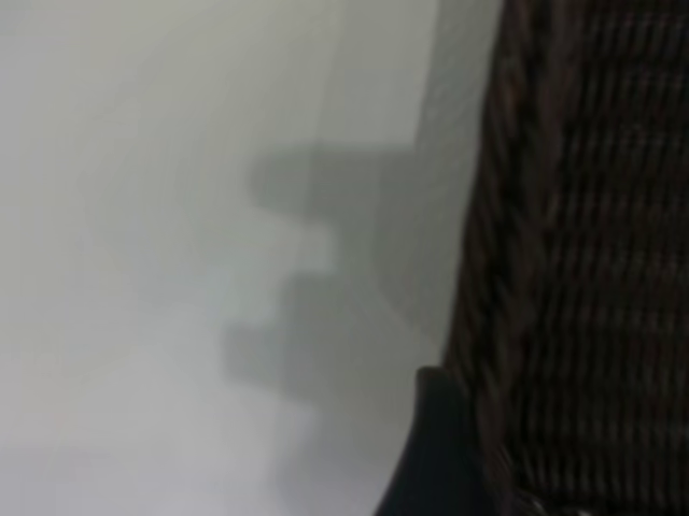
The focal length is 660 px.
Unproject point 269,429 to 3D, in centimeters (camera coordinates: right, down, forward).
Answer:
(-3.6, 7.2, 29.1)

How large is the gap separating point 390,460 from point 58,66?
22.6 centimetres

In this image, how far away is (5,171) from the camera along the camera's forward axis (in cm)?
29.4

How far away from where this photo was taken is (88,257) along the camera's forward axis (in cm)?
29.2

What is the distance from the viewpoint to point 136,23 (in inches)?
11.39

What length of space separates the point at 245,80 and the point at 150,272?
9.4cm

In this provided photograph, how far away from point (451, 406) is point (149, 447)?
223mm

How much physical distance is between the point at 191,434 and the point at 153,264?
0.077m

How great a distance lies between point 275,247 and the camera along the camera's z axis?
286 mm

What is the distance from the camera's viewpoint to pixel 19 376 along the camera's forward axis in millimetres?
296

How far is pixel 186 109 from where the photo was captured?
28.8 cm

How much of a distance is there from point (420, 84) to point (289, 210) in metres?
0.077

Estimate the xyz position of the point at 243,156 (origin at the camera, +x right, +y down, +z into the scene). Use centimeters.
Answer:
(-4.7, -4.8, 28.6)

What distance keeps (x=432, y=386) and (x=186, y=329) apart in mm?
196

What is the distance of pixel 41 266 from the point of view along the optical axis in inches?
11.54

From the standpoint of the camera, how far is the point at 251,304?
0.945 feet

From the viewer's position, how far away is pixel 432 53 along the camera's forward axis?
0.916ft

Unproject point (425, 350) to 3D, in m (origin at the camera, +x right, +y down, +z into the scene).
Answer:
(0.032, 0.037, 0.284)
